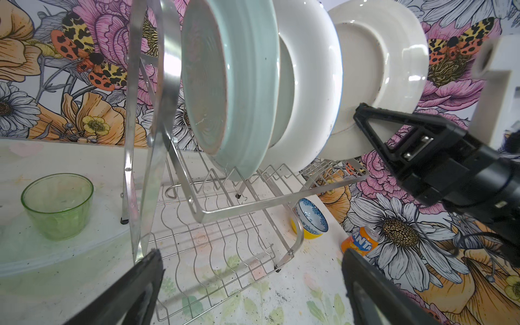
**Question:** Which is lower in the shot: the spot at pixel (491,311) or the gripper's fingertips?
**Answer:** The spot at pixel (491,311).

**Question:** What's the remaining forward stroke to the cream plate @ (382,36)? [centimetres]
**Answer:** 18.4 cm.

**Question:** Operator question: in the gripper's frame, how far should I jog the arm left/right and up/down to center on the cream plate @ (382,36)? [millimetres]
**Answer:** 152 mm to the right, then 109 mm up.

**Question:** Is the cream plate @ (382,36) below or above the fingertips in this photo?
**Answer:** Above.

